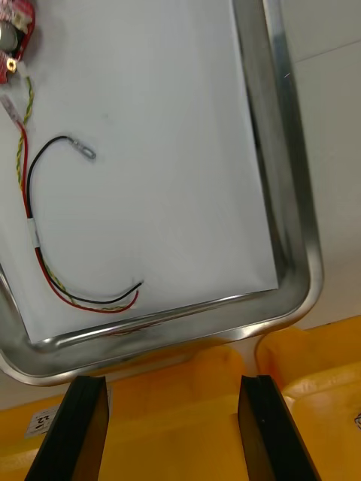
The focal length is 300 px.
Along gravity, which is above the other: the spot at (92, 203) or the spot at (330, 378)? The spot at (330, 378).
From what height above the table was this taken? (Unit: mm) About 224 millimeters.
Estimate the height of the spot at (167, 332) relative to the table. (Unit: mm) About 18 millimeters.
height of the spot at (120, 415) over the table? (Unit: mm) About 55 millimeters.
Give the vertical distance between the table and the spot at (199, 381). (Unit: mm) About 40 millimeters.
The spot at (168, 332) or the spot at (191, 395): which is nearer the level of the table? The spot at (168, 332).
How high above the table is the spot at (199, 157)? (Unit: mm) About 0 millimeters.
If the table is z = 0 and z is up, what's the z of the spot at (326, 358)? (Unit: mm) About 51 millimeters.
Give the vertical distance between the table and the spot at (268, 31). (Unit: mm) About 30 millimeters.
